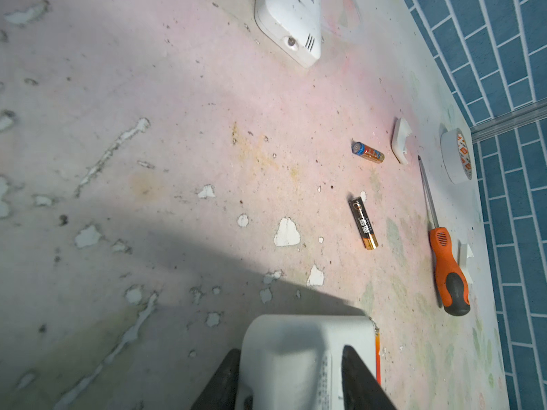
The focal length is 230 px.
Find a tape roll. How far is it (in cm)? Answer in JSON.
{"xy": [452, 140], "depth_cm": 40.7}
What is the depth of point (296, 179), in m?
0.158
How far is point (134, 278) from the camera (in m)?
0.091
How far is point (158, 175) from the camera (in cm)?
10.2
